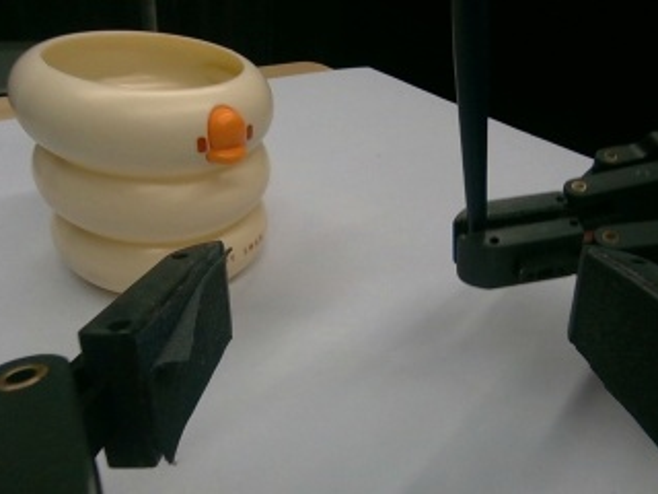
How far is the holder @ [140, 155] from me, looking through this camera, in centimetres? Its depth is about 16.4 centimetres.
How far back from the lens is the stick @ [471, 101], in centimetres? It's about 10.9 centimetres away.
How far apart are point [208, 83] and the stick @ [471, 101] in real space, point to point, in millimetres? roughly 165 millimetres
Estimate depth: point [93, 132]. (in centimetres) 16.0 centimetres or so.
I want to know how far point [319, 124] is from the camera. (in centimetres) Looks like 40.8 centimetres.
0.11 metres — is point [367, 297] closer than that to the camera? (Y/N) N
